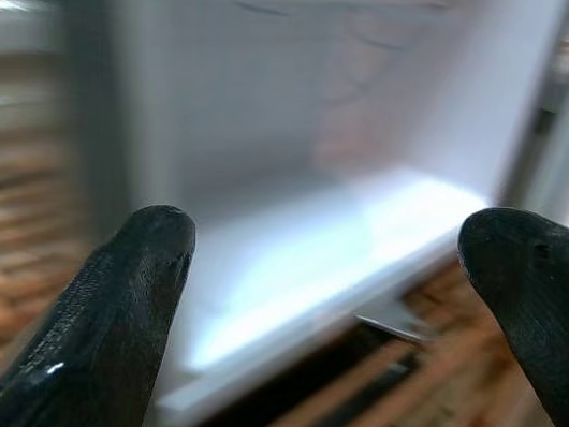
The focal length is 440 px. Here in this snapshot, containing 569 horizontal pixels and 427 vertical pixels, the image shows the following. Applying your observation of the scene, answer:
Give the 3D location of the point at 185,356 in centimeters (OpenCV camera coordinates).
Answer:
(-5.8, 8.4, 25.9)

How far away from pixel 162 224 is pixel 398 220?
0.360m

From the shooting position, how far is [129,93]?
152 mm

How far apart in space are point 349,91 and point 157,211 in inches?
16.14

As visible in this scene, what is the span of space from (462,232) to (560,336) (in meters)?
0.034

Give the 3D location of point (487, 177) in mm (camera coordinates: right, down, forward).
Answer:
(221, -39, 462)

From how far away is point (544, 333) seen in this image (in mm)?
76

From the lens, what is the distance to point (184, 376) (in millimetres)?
253

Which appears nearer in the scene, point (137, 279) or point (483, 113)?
point (137, 279)

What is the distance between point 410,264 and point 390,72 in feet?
0.737

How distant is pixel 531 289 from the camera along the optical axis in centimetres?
7.8

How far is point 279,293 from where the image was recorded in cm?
31.4

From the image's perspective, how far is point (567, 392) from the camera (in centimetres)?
7.1

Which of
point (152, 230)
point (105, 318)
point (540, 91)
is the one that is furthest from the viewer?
point (540, 91)

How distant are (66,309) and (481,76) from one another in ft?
1.526

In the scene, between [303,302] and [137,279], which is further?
[303,302]

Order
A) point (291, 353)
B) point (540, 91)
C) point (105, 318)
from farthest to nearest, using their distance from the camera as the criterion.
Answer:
point (540, 91)
point (291, 353)
point (105, 318)

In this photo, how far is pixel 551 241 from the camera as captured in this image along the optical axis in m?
0.075

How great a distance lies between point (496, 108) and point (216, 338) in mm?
356

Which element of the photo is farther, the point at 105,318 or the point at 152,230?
the point at 152,230

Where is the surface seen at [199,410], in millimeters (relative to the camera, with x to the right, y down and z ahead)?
(-50, 114, 257)

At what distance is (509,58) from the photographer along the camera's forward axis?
0.406 meters

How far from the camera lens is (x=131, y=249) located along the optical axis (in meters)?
0.077
